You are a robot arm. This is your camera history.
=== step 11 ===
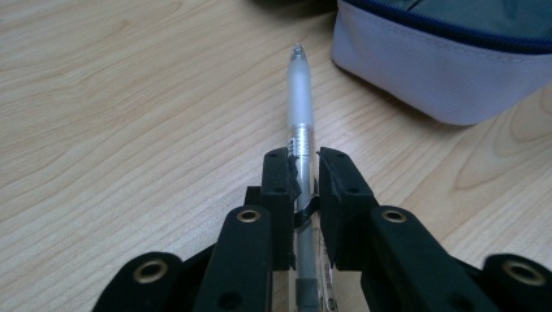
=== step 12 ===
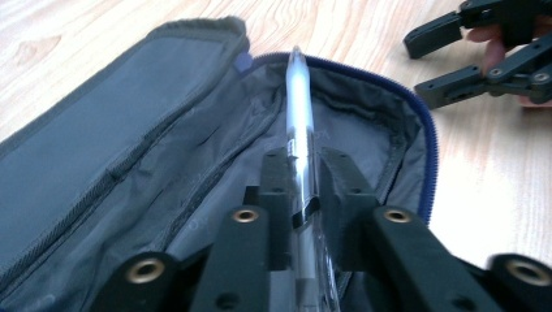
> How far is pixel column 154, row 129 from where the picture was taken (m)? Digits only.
0.136
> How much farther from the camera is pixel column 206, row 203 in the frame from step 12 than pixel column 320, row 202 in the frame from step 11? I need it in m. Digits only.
0.059
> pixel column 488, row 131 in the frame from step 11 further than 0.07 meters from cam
yes
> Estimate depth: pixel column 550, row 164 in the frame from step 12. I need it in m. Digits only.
0.196
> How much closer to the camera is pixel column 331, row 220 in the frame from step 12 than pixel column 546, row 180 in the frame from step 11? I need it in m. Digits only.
0.043
